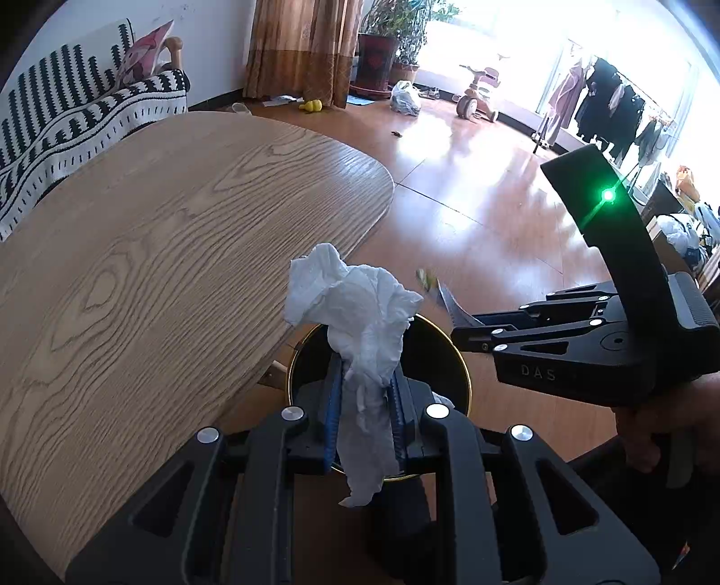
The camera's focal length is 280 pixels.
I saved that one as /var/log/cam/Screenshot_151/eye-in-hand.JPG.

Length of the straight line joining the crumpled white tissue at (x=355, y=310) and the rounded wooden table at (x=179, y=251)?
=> Around 157 millimeters.
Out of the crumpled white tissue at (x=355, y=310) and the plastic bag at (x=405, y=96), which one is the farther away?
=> My answer is the plastic bag.
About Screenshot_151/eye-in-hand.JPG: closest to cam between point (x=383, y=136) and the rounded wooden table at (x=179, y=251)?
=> Looks like the rounded wooden table at (x=179, y=251).
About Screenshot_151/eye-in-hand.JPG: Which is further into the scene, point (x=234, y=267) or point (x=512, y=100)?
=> My answer is point (x=512, y=100).
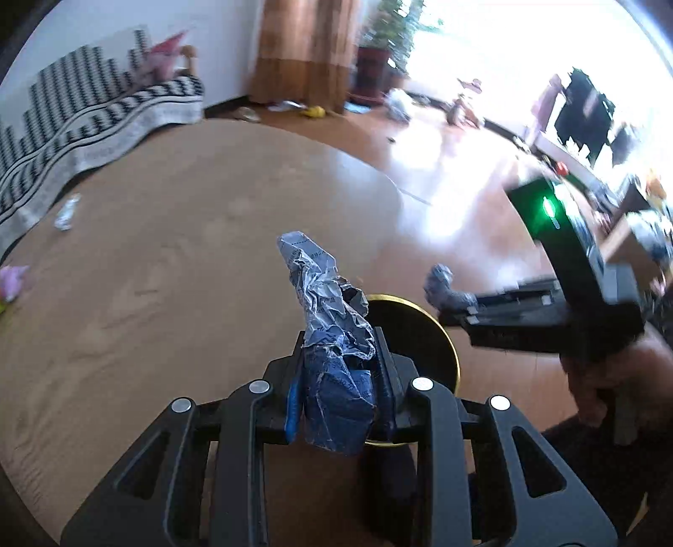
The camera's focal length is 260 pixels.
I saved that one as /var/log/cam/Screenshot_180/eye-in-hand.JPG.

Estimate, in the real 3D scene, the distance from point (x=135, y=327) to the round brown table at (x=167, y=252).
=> I'd say 84 millimeters.
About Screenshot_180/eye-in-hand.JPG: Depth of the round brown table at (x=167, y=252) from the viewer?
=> 217 millimeters from the camera.
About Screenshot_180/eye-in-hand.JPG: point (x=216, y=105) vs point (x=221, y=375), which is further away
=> That would be point (x=216, y=105).
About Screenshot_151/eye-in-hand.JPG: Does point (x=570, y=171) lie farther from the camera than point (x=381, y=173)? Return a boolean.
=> false
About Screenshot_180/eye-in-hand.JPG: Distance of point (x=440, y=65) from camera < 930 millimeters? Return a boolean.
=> false
